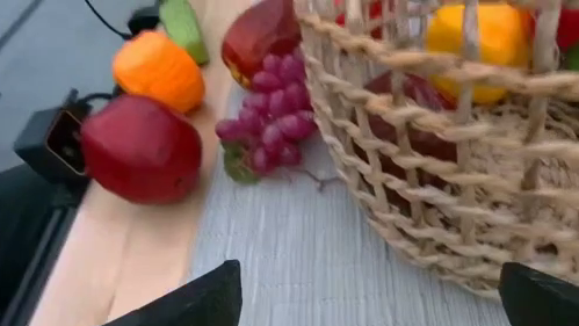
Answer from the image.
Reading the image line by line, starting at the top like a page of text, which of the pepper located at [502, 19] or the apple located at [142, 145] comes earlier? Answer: the pepper
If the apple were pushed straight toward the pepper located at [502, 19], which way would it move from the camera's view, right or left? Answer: right
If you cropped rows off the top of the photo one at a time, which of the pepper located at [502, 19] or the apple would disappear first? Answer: the pepper
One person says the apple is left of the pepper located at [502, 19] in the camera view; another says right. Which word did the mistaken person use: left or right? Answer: right
